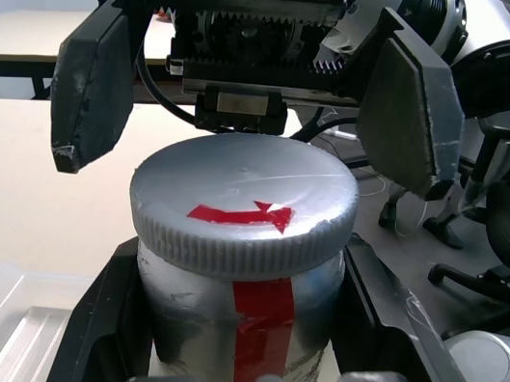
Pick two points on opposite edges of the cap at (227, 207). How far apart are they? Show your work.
True size ≈ 5.3 cm
Edges: (132, 207), (356, 207)
Apparent size = 356 - 132 = 224 px
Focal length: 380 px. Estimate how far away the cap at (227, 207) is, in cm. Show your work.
Distance = focal length × true size / apparent size = 380 × 5.3 / 224 = 9.0 cm
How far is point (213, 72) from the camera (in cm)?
14.7
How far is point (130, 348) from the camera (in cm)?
9.2
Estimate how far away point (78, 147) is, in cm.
9.1
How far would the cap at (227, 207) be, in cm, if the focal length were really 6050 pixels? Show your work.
Distance = focal length × true size / apparent size = 6050 × 5.3 / 224 = 143.1 cm
